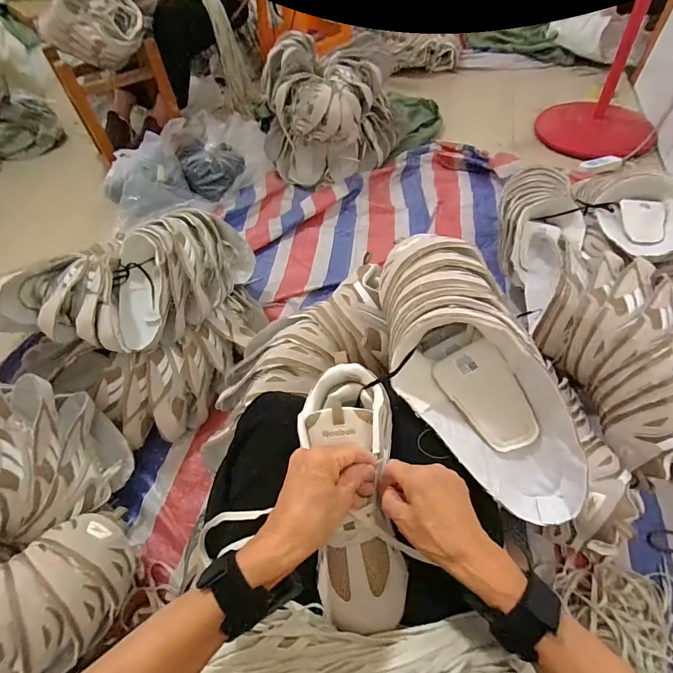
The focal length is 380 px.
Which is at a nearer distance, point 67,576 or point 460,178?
point 67,576

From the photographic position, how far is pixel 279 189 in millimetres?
1292

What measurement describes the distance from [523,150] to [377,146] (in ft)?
1.759

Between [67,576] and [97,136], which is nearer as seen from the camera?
[67,576]

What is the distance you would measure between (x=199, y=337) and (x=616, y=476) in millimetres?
751

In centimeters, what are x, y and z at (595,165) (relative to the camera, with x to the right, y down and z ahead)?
(79.7, -52.6, 118.0)

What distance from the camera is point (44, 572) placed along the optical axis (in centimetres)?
51.9

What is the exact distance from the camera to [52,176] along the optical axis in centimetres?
162.4

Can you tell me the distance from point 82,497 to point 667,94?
6.172ft

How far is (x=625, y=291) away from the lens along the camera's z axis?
607 millimetres

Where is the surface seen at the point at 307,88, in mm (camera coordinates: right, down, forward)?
(-86, -740, 1146)

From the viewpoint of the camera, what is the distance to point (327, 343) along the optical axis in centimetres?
59.7

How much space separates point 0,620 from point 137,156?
1185 millimetres

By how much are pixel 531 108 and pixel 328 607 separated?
1.744 m

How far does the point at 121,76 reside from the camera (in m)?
1.261

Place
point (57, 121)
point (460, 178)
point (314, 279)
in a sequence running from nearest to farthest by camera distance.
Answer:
point (314, 279)
point (460, 178)
point (57, 121)

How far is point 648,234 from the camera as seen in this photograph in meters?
0.827

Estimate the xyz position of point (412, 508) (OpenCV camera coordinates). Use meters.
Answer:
(0.065, 0.146, 0.326)

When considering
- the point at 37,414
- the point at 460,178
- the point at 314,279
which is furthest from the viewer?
the point at 460,178

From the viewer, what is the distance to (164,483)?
0.762m

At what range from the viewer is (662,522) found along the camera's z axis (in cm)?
65.9

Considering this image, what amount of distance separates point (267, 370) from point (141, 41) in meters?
1.227

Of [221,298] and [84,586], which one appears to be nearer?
[84,586]
